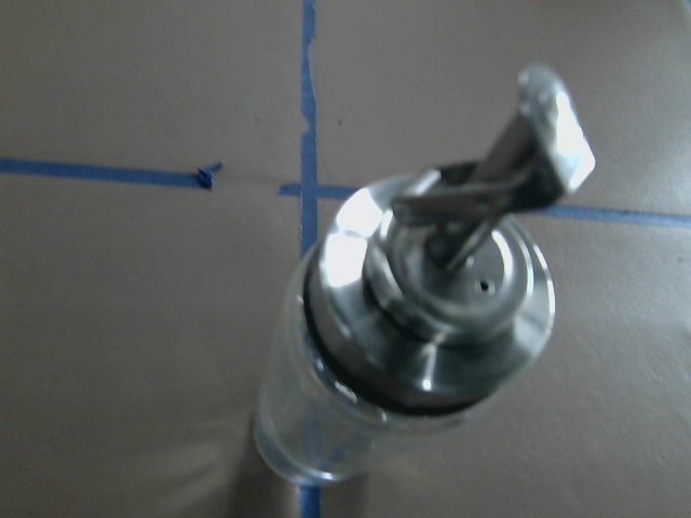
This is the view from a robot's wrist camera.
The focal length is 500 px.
- distance pixel x=39, y=263 to pixel x=12, y=287 (centimeters): 1.6
- pixel x=12, y=287 depth from viewpoint (centimeters): 24.2
- real distance pixel x=230, y=60 to pixel x=512, y=199 (centimeters): 30.5
- Euclidean pixel x=531, y=194–pixel x=294, y=127 (centimeters): 26.5
